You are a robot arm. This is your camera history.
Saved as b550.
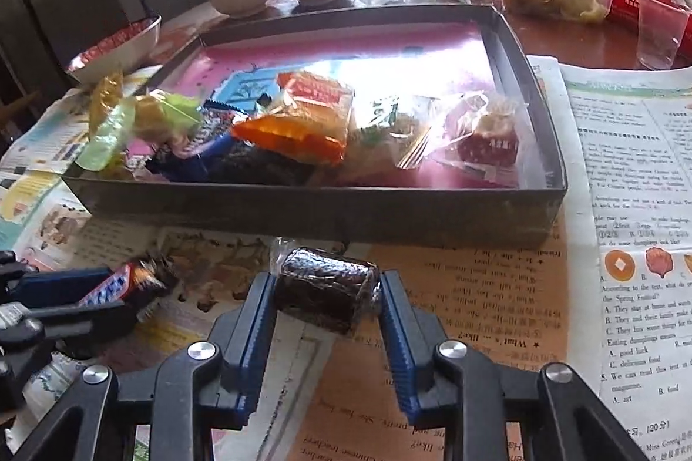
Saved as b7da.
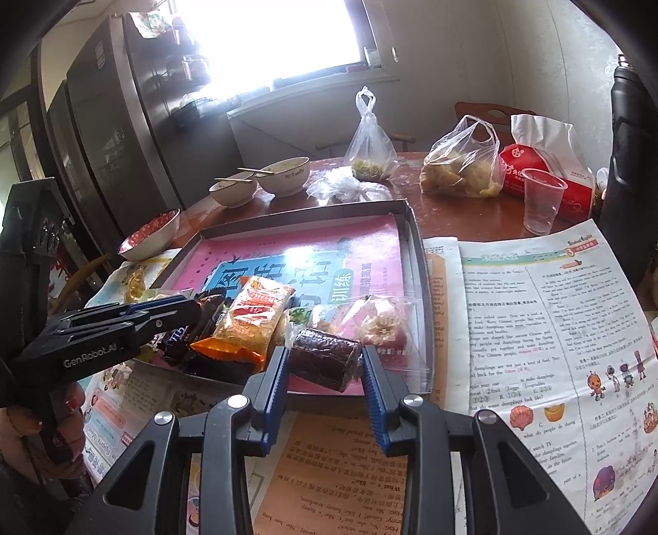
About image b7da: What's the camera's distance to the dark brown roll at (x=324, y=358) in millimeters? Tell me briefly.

The depth is 109 mm.

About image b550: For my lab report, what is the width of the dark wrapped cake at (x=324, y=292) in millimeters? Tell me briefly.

Roughly 31 mm.

